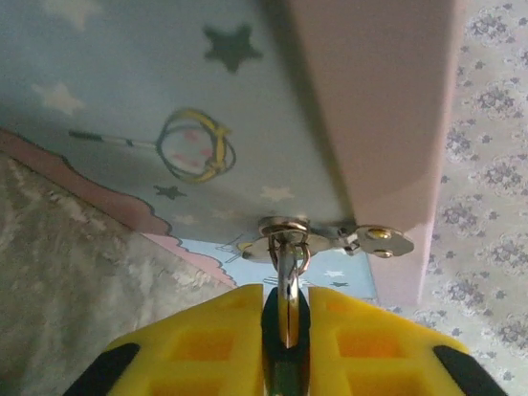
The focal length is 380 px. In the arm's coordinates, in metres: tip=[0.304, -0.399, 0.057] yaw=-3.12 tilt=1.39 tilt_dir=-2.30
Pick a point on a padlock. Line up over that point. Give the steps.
Padlock: pixel (285, 324)
Where the gripper would land: (145, 306)
Error right in the picture ~ -0.017 m (as if seen from straight overhead; perspective puts the point's pixel right of the landing spot)
Error up in the picture ~ -0.003 m
Picture right, in the arm's axes = (cos(yaw), sin(yaw)) = (cos(-3.12), sin(-3.12)) = (-1.000, -0.022)
Picture up, in the arm's axes = (-sin(yaw), cos(yaw)) = (0.022, -1.000)
Move = error right * picture right + error up * picture up = -0.017 * (-1.000, -0.022) + (-0.003) * (0.022, -1.000) = (0.017, 0.003) m
Target = tip + move = (0.304, -0.399) + (0.017, 0.003) = (0.321, -0.396) m
Distance to move = sqrt(0.017**2 + 0.003**2) = 0.017 m
Lined up to begin with (within 0.02 m)? 0.017 < 0.02, so yes
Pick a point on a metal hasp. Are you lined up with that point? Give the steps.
Metal hasp: pixel (285, 245)
Where the gripper would land: (145, 306)
Error right in the picture ~ -0.015 m (as if seen from straight overhead; perspective puts the point's pixel right of the landing spot)
Error up in the picture ~ 0.013 m
Picture right, in the arm's axes = (cos(yaw), sin(yaw)) = (cos(-3.12), sin(-3.12)) = (-1.000, -0.022)
Picture up, in the arm's axes = (-sin(yaw), cos(yaw)) = (0.022, -1.000)
Move = error right * picture right + error up * picture up = -0.015 * (-1.000, -0.022) + 0.013 * (0.022, -1.000) = (0.015, -0.013) m
Target = tip + move = (0.304, -0.399) + (0.015, -0.013) = (0.319, -0.412) m
Distance to move = sqrt(0.015**2 + (-0.013)**2) = 0.01985 m
Lined up (within 0.02 m)? 0.01985 < 0.02, so yes
